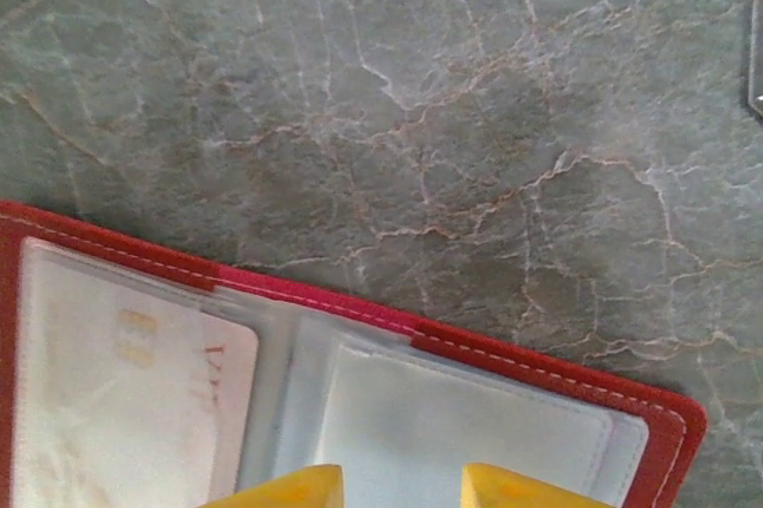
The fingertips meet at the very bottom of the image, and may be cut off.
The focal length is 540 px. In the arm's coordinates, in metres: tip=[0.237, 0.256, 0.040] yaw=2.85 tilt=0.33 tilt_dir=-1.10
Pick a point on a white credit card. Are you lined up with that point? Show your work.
White credit card: pixel (135, 379)
Where the gripper would land: (423, 434)
Offset right in the image ≈ -0.065 m
Offset up in the image ≈ 0.008 m
Image right, in the arm's axes = (cos(yaw), sin(yaw)) = (cos(2.85), sin(2.85)) = (-0.958, 0.287)
Image up, in the arm's axes = (-sin(yaw), cos(yaw)) = (-0.287, -0.958)
Move = offset right × image right + offset up × image up = -0.065 × (-0.958, 0.287) + 0.008 × (-0.287, -0.958) = (0.060, -0.026) m
Goal = tip + move = (0.237, 0.256) + (0.060, -0.026) = (0.297, 0.230) m
Length of the move = √(0.060² + (-0.026)²) = 0.065 m
Lined up (within 0.02 m)? 0.065 ≥ 0.02, so no
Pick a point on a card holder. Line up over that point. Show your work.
Card holder: pixel (399, 396)
Where the gripper would land: (423, 434)
Offset right in the image ≈ -0.005 m
Offset up in the image ≈ 0.008 m
Image right, in the arm's axes = (cos(yaw), sin(yaw)) = (cos(2.85), sin(2.85)) = (-0.958, 0.287)
Image up, in the arm's axes = (-sin(yaw), cos(yaw)) = (-0.287, -0.958)
Move = offset right × image right + offset up × image up = -0.005 × (-0.958, 0.287) + 0.008 × (-0.287, -0.958) = (0.002, -0.009) m
Goal = tip + move = (0.237, 0.256) + (0.002, -0.009) = (0.239, 0.247) m
Length of the move = √(0.002² + (-0.009)²) = 0.009 m
Lined up before moving (within 0.02 m)? 0.009 < 0.02, so yes
